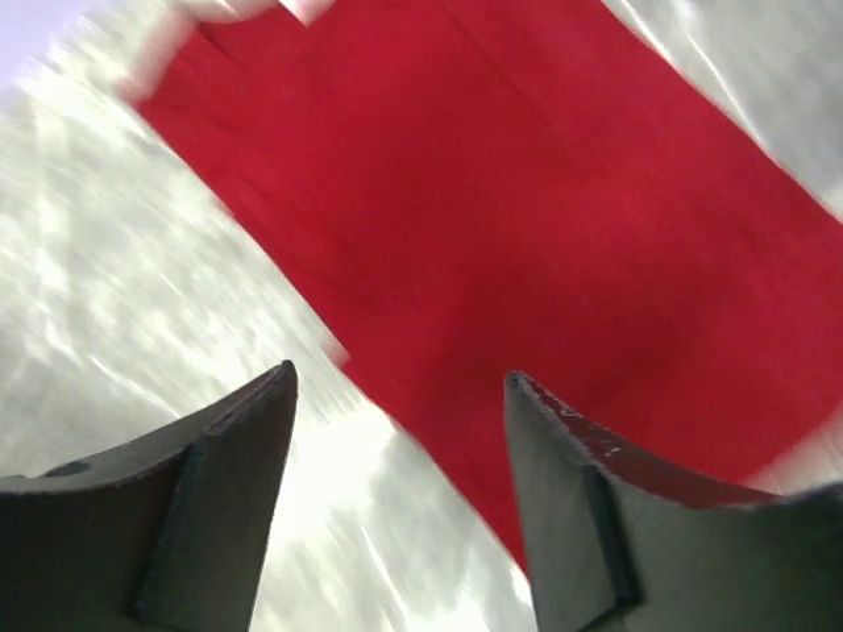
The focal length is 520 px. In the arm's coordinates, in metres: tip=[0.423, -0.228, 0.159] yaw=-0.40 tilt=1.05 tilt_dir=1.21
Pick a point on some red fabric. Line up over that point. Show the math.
Red fabric: at (493, 190)
Going straight down, the gripper lands at: (430, 393)
Error right in the image ~ 0.035 m
Error up in the image ~ 0.114 m
Image right, in the arm's axes = (cos(yaw), sin(yaw)) = (cos(-0.40), sin(-0.40)) = (0.921, -0.389)
Image up, in the arm's axes = (-sin(yaw), cos(yaw)) = (0.389, 0.921)
Move = error right * image right + error up * image up = 0.035 * (0.921, -0.389) + 0.114 * (0.389, 0.921) = (0.077, 0.091) m
Target = tip + move = (0.423, -0.228) + (0.077, 0.091) = (0.500, -0.137) m
Length of the move = sqrt(0.077**2 + 0.091**2) = 0.119 m
Lined up before the move (within 0.02 m)? 0.119 >= 0.02, so no
